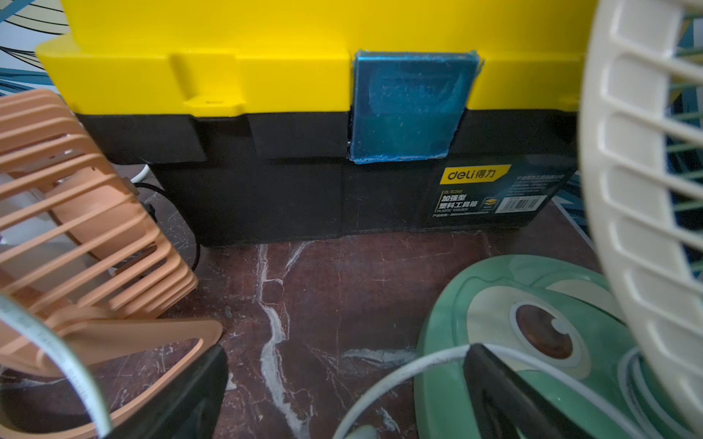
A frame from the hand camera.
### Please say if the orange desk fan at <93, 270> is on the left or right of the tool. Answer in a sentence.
Horizontally, the orange desk fan at <93, 270> is offset from the gripper to the left.

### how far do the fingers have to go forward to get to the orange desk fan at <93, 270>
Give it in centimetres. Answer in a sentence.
Counting only the direction the gripper points, the orange desk fan at <93, 270> is ahead of the jaw tips by 2.0cm.

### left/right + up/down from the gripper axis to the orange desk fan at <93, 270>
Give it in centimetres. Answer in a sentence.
It's 10.7cm to the left and 2.3cm up in the gripper's frame.

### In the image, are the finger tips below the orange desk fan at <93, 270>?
Yes.

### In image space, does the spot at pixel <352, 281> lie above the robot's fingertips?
Yes.

